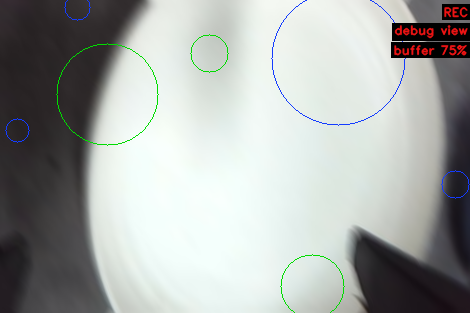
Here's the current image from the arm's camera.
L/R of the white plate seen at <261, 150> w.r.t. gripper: right
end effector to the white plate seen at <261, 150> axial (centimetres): 10
